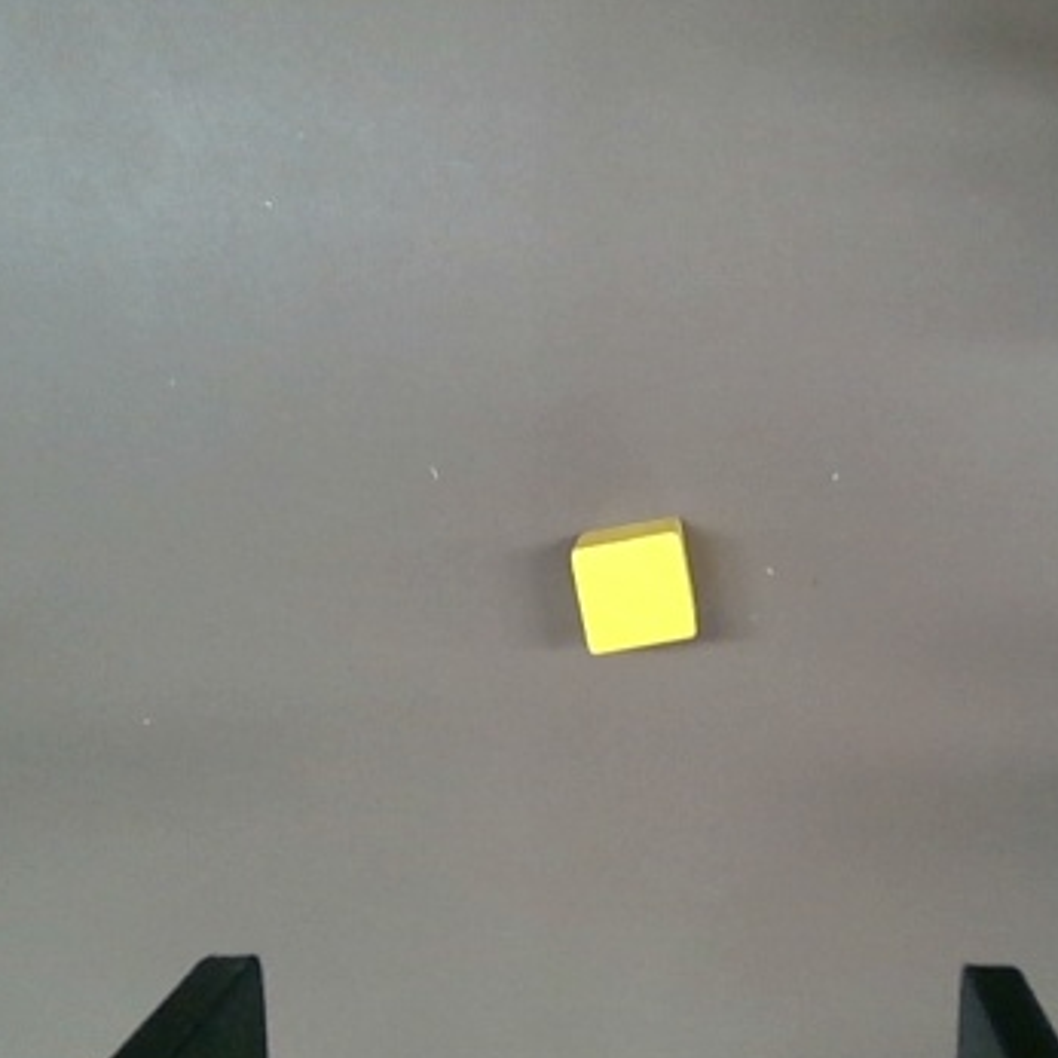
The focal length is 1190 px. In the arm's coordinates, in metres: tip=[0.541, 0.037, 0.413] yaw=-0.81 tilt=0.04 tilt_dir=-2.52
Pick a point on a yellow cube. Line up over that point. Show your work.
Yellow cube: pixel (634, 582)
Where the gripper would land: (674, 567)
Offset right in the picture ≈ -0.018 m
Offset up in the picture ≈ -0.007 m
Picture right, in the arm's axes = (cos(yaw), sin(yaw)) = (cos(-0.81), sin(-0.81)) = (0.689, -0.724)
Picture up, in the arm's axes = (-sin(yaw), cos(yaw)) = (0.724, 0.689)
Move = offset right × picture right + offset up × picture up = -0.018 × (0.689, -0.724) + (-0.007) × (0.724, 0.689) = (-0.017, 0.008) m
Goal = tip + move = (0.541, 0.037) + (-0.017, 0.008) = (0.524, 0.045) m
Distance to move = √((-0.017)² + 0.008²) = 0.019 m
Lined up to begin with (within 0.02 m)? 0.019 < 0.02, so yes
